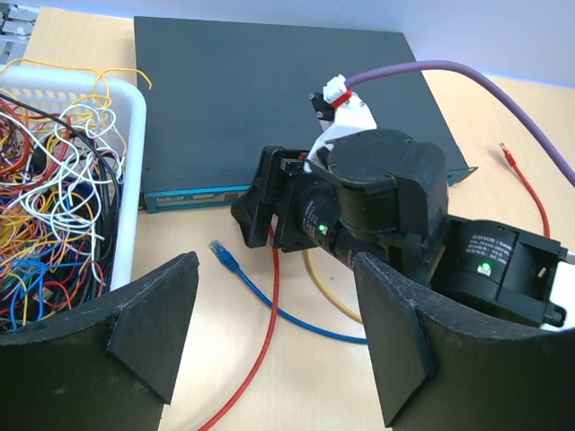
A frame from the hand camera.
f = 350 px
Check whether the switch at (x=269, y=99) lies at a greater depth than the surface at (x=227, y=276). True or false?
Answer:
True
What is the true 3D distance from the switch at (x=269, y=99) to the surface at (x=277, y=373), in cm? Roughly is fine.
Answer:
34 cm
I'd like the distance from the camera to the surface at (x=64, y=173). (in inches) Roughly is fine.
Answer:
12 in
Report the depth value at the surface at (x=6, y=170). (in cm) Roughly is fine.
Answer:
30 cm
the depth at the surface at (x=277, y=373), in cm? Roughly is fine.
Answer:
37 cm
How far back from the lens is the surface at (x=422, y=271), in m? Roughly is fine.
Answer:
0.22 m
